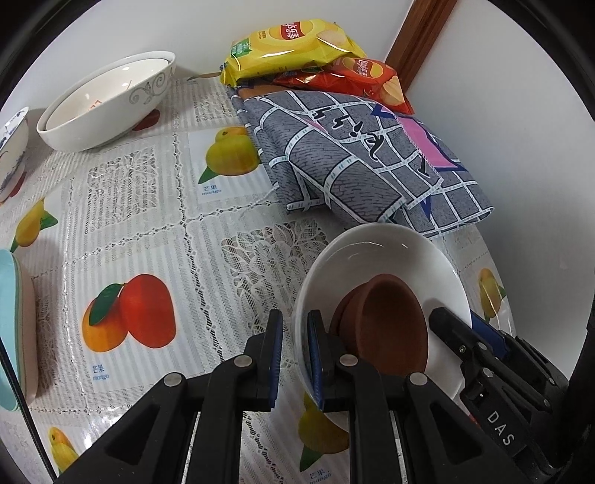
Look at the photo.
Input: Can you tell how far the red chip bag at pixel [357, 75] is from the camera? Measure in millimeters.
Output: approx. 230 millimeters
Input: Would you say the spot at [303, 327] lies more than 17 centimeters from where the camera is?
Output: no
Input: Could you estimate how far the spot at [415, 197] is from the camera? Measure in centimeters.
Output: approx. 18.6 centimeters
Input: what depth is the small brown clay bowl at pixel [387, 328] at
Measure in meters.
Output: approx. 0.123 meters
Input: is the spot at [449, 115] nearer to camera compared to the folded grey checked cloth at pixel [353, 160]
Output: no
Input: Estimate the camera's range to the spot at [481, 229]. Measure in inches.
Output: approx. 13.3 inches
